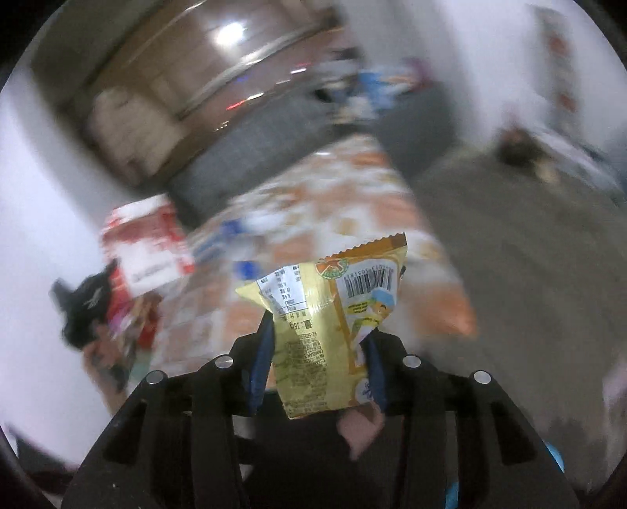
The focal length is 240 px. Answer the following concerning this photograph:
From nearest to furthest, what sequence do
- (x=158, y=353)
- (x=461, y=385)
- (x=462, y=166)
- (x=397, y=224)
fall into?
(x=461, y=385) → (x=397, y=224) → (x=158, y=353) → (x=462, y=166)

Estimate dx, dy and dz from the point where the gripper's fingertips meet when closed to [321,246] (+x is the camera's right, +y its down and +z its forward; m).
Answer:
(-0.002, -0.061, 0.265)

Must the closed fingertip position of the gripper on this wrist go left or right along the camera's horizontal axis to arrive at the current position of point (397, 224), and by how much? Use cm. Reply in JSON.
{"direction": "right", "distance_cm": 10.6}

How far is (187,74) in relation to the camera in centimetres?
150.6

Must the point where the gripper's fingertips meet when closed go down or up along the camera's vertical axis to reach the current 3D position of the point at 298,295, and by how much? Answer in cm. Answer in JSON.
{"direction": "up", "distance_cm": 2.2}

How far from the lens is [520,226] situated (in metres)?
0.621

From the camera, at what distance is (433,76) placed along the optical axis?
856 mm

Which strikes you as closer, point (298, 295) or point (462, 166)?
point (298, 295)

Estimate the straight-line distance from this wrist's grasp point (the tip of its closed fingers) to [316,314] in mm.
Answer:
29

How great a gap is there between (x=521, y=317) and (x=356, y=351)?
0.659m

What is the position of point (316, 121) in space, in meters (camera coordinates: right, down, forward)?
(-0.054, -1.340, 2.037)

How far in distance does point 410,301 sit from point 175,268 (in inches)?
14.15

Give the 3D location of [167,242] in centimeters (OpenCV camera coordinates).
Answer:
(-25.8, -3.2, 34.1)

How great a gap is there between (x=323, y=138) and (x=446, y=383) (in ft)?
7.710

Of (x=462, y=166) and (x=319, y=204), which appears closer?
(x=319, y=204)

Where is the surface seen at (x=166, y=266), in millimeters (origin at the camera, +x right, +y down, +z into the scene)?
(-260, 8, 344)

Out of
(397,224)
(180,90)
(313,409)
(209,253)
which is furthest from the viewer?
(180,90)

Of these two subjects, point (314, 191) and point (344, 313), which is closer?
point (344, 313)

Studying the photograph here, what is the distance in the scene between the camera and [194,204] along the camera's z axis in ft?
7.560

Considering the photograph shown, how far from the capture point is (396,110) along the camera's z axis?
84.8 centimetres

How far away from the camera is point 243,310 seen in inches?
15.53

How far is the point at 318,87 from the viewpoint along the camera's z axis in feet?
5.580

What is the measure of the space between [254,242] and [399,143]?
787mm

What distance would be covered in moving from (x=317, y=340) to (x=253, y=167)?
2.421 metres

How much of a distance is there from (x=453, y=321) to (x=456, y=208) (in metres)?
0.772

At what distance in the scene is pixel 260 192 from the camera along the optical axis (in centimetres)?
70.1

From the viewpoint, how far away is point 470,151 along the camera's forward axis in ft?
3.203
